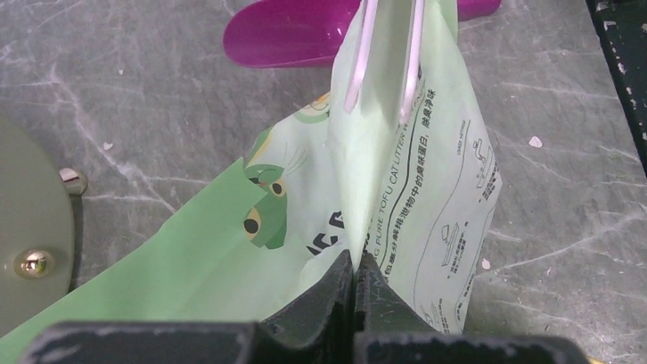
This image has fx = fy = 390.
Which side would I find the scoop at (285, 33) on relative to my fingers, left or right? -> Left.
Please report the distance between the lens and the scoop at (285, 33). -> 12.3 inches.
